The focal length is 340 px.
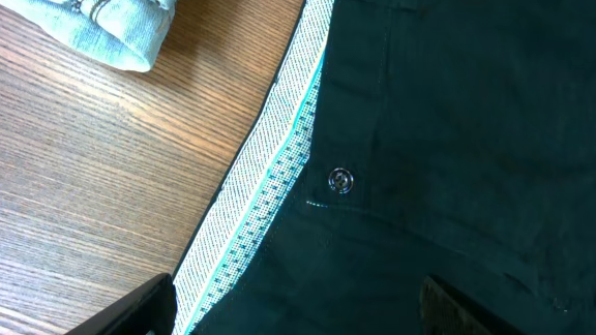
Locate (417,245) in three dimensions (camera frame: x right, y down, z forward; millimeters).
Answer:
(76, 50, 213)

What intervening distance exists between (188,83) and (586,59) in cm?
26.5

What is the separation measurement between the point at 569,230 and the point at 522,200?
46mm

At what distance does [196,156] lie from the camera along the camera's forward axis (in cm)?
19.3

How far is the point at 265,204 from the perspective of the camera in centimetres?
18.9

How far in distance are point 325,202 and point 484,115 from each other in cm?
12.1

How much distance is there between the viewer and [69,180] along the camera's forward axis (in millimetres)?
183

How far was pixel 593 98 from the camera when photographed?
0.232 m

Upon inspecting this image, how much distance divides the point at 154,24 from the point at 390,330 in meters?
0.219

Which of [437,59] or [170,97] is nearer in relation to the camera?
[170,97]

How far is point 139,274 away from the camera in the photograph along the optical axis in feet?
0.634

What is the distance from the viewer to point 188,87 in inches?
7.45

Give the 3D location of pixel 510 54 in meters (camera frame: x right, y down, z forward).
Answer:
(0.140, -0.075, 0.220)

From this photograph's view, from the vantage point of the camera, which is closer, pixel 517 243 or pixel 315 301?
pixel 315 301

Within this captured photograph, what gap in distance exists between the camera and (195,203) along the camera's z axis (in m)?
0.195

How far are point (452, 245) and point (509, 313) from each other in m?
0.070

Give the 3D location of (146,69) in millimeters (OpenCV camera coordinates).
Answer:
(-69, -45, 154)

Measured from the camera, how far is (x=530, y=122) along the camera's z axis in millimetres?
226

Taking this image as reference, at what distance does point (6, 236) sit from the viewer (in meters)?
0.180

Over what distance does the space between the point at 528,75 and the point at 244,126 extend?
19.1 cm

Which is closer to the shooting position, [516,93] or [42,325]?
[42,325]
